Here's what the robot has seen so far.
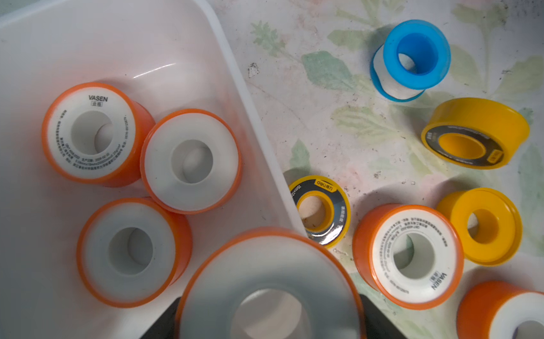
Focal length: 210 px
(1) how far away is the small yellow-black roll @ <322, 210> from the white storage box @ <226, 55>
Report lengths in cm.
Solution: 12.7
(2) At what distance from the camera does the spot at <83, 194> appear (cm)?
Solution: 17.2
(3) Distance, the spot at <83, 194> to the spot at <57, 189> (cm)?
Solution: 1.9
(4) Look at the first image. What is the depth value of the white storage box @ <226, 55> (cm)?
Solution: 12.3
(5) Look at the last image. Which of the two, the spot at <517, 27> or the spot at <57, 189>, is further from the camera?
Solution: spot at <517, 27>
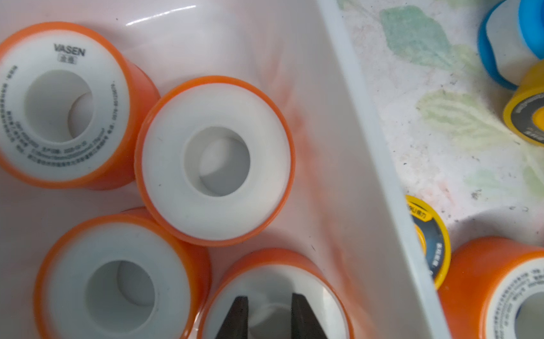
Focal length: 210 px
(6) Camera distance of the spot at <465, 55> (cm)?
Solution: 13.2
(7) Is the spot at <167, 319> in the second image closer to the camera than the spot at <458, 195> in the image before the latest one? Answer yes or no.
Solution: yes
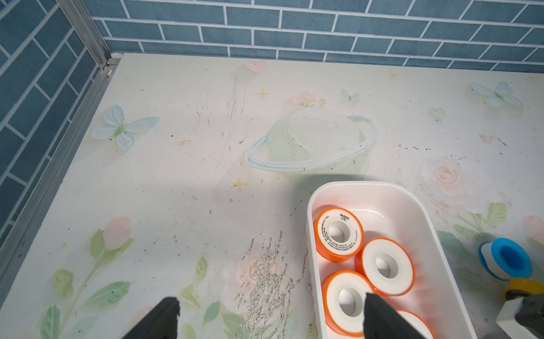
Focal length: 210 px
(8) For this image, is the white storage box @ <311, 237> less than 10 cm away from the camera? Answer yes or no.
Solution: no
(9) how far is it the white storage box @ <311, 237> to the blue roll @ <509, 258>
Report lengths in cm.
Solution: 31.5
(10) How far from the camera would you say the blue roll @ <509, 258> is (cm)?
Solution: 32.2
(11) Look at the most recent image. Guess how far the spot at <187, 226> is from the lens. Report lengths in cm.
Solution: 33.0
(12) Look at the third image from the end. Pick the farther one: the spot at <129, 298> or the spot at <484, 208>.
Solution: spot at <484, 208>
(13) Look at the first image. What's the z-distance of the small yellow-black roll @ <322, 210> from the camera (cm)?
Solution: 17.8
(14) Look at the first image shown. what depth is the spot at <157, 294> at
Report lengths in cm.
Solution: 14.2
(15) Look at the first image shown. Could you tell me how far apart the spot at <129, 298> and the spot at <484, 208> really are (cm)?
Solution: 27.4
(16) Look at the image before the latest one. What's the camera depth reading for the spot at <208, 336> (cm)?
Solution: 8.9
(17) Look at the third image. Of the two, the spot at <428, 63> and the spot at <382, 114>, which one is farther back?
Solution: spot at <428, 63>
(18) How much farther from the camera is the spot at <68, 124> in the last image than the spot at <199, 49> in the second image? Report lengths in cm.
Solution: 33.1
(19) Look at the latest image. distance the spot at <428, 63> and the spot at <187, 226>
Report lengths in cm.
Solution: 71.2
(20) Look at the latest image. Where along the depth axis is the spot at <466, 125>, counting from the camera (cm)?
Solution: 48.4
